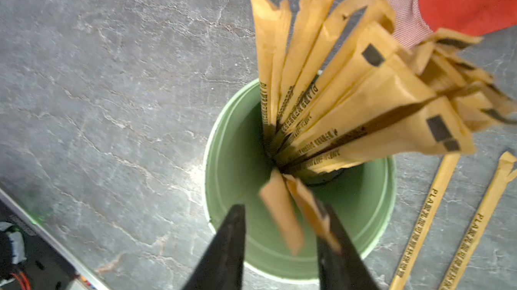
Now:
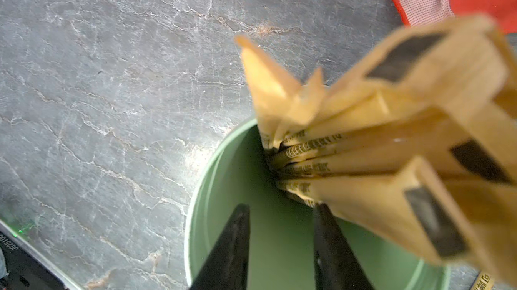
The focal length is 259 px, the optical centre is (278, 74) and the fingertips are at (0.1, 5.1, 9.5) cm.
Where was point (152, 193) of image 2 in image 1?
[163, 180]
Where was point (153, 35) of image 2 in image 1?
[169, 40]
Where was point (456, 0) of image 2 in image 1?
[425, 11]
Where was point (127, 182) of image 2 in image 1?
[140, 171]
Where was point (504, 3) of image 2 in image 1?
[465, 13]
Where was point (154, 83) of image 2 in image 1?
[168, 81]
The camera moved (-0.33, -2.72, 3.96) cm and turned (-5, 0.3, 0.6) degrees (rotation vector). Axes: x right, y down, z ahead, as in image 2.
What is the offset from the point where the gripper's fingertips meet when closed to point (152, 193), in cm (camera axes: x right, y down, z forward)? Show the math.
Match in image 1: (163, 180)
Lens distortion: small
With the camera's turn undone = (163, 180) rotated by (5, -0.3, -0.6) degrees = (166, 156)
Parallax in y = 156 - 193 = -37 px
Pixels from centre = 156 - 74 = 82 px
Depth = (focal length * move down - pixels from centre * move ahead) / parallax = (259 * (-2.72) - 82 * 3.96) / (-37) = (-704.48 - 324.72) / (-37) = -1029.2 / (-37) = 27.8 cm
Right of the camera ~ -13.5 cm
Down from the camera ~ 11.9 cm
From the fingertips = (right, down, depth) - fingertips = (-13.5, 11.9, 27.8) - (0.1, 5.1, 9.5) = (-13.6, 6.8, 18.3) cm
Between the fingers? no
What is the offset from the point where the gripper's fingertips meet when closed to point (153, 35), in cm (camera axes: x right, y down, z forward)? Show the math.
Match in image 1: (169, 40)
Lens distortion: small
With the camera's turn undone = (169, 40) rotated by (5, -0.3, -0.6) degrees = (165, 18)
Parallax in y = 18 - 35 = -17 px
Pixels from centre = 18 - 74 = -56 px
Depth = (focal length * move down - pixels from centre * move ahead) / parallax = (259 * (-2.72) - (-56) * 3.96) / (-17) = (-704.48 - (-221.76)) / (-17) = -482.72 / (-17) = 28.4 cm
Right of the camera ~ -13.8 cm
Down from the camera ~ -4.0 cm
From the fingertips = (right, down, depth) - fingertips = (-13.8, -4.0, 28.4) - (0.1, 5.1, 9.5) = (-13.9, -9.1, 18.9) cm
Between the fingers? no
